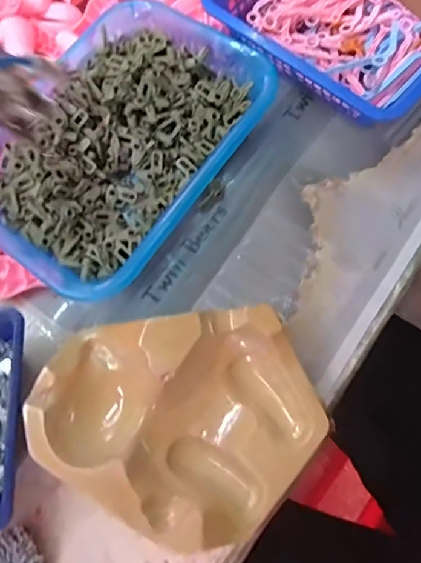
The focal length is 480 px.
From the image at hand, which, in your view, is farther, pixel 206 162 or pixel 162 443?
pixel 206 162

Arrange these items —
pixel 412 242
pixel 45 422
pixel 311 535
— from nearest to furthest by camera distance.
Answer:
pixel 45 422
pixel 412 242
pixel 311 535

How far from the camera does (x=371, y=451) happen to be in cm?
54.4

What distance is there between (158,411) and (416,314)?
85.2 centimetres

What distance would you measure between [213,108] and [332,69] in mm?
126

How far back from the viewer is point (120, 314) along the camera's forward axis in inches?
15.88

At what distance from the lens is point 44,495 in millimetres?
372

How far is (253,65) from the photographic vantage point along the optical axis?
0.398 meters

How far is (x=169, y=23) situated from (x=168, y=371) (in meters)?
0.306

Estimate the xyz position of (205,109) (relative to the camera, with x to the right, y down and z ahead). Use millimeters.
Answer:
(-4, -150, 413)

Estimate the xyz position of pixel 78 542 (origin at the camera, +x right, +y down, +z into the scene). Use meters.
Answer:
(-0.093, 0.182, 0.361)

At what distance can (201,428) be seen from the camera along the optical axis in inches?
14.14

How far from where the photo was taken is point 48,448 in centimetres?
33.2

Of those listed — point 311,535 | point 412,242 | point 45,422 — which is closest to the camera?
point 45,422

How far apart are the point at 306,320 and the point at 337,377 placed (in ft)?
0.159

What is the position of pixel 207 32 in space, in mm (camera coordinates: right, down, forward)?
(-2, -220, 410)

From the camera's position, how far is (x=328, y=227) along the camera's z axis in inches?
16.14

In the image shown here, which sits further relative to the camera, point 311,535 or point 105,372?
point 311,535

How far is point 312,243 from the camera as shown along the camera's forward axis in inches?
16.06

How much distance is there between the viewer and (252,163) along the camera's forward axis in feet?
1.419

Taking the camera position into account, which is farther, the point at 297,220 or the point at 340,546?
the point at 340,546

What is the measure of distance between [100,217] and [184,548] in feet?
0.819

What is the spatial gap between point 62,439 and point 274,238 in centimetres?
22.1
